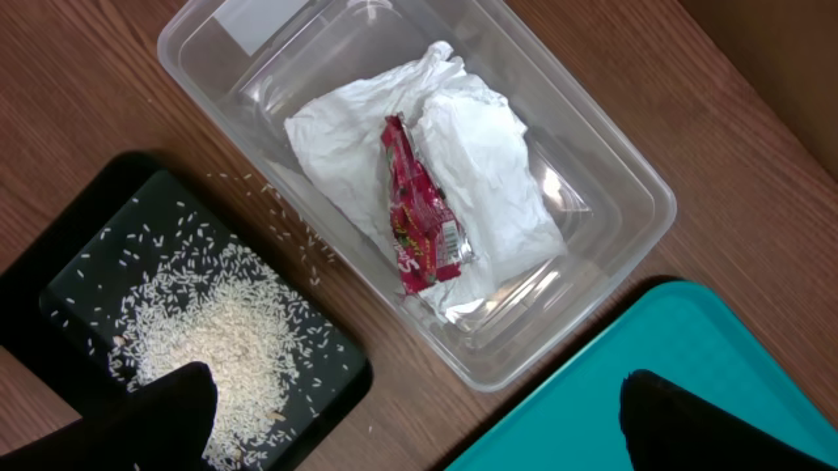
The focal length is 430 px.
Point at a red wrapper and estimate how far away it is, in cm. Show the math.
Location: (419, 224)
Opposite edges: (387, 118), (442, 282)
Apparent size = √((442 − 387)² + (282 − 118)²) = 173 px
True size ≈ 13.1 cm
Distance = focal length × true size / apparent size = 430 × 13.1 / 173 = 32.6 cm
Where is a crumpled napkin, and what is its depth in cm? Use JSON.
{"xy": [487, 170], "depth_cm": 34.8}
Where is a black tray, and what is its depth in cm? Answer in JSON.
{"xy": [330, 355], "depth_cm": 36.8}
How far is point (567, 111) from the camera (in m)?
0.302
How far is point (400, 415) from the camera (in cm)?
37.6
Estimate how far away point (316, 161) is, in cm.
35.5
